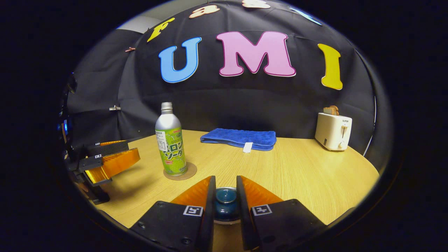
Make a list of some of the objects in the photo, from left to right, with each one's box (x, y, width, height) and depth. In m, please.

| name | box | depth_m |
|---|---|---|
| green aluminum bottle | [155, 102, 32, 74] | 0.219 |
| blue letter U | [159, 37, 43, 46] | 0.571 |
| round cork coaster | [163, 162, 34, 18] | 0.291 |
| blue towel | [201, 128, 75, 23] | 0.487 |
| pink letter M | [216, 31, 80, 46] | 0.437 |

